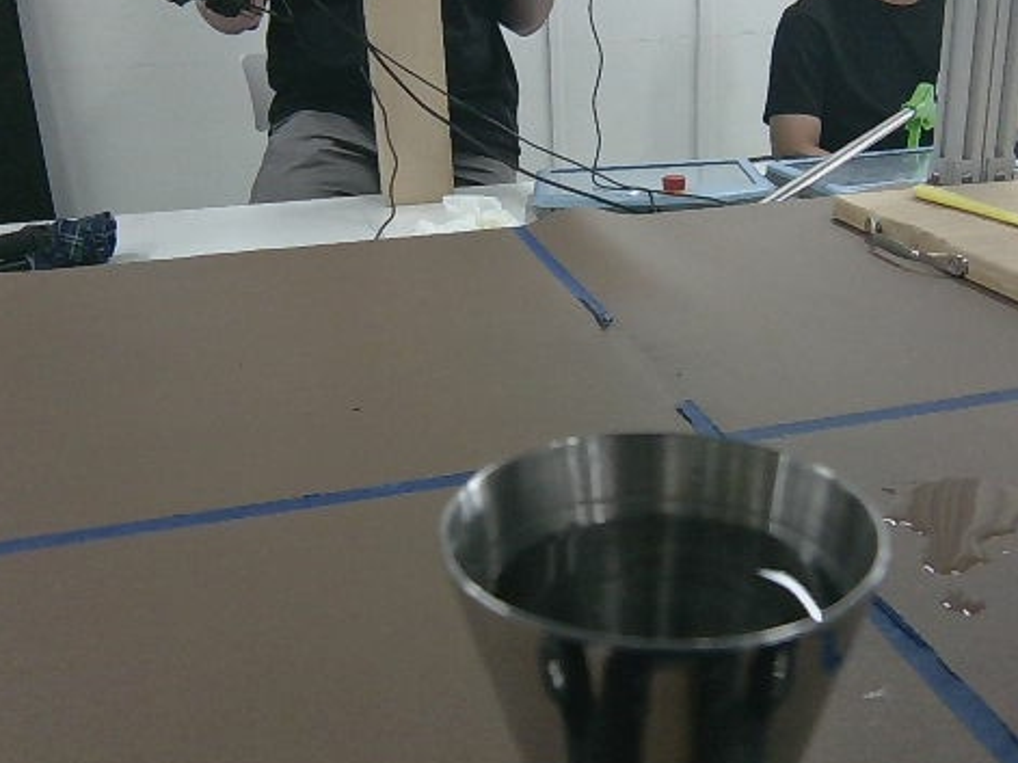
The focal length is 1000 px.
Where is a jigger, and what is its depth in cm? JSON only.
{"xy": [668, 586], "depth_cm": 19.2}
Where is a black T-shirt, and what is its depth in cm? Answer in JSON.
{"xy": [852, 52], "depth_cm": 190.2}
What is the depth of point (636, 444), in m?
0.20
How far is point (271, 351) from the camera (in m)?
0.55
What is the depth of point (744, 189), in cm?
123.3
